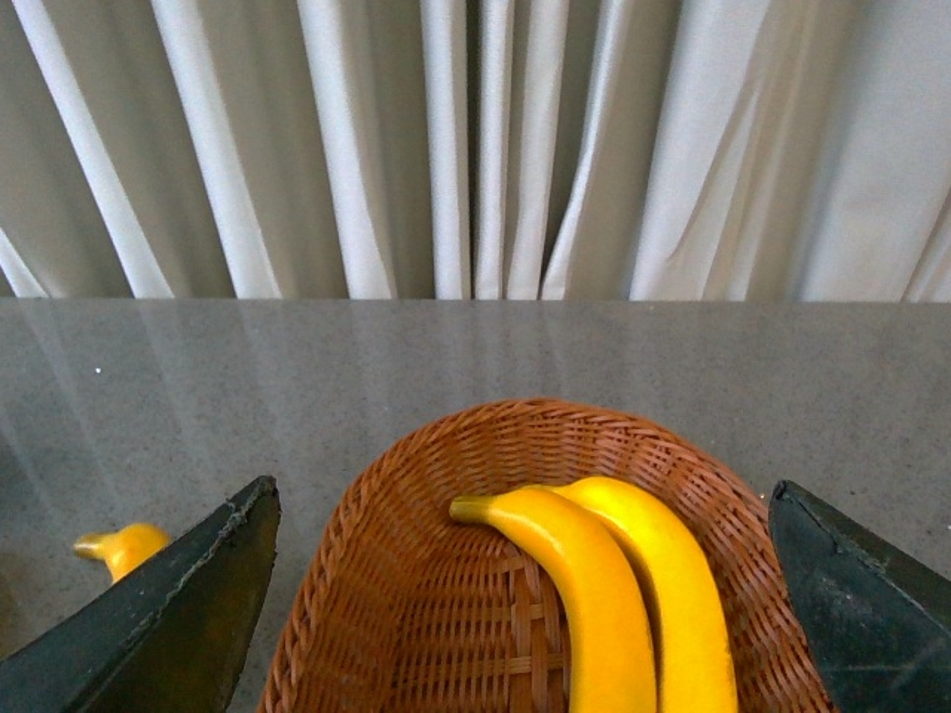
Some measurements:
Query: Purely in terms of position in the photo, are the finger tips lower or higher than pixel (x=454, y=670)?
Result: higher
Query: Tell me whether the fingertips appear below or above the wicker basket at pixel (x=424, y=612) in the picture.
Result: above
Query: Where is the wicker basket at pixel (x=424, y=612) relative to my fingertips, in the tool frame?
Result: left by 3.7 cm; down by 21.1 cm; forward by 13.6 cm
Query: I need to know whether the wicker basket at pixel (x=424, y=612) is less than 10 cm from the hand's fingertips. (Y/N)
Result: N
